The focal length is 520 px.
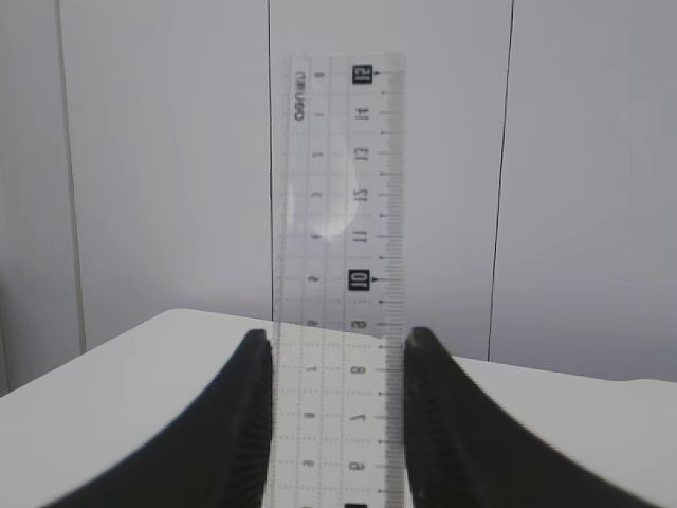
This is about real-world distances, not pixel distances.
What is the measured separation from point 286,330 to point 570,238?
0.762m

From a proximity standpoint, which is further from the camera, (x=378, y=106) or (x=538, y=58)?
(x=538, y=58)

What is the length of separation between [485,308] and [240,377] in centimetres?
80.4

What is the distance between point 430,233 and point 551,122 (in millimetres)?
245

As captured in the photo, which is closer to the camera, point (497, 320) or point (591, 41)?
point (591, 41)

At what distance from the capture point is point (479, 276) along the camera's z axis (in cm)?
84.0

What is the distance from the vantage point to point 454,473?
6.8 centimetres

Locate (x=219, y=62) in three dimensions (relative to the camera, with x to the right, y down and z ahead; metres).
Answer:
(-0.207, -0.292, 0.892)

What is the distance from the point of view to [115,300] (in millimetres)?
1102

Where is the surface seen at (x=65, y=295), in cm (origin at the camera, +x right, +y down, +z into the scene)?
(-60.0, 13.5, 113.9)

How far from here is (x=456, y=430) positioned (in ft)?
0.252

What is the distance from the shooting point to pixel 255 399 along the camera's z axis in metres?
0.088

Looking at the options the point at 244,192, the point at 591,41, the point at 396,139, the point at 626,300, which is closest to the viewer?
the point at 396,139

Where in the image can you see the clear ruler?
(340, 211)

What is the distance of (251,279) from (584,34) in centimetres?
67.3

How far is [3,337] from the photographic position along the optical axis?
1.239 meters

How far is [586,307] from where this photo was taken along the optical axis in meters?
0.803

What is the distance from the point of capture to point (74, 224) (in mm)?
1075
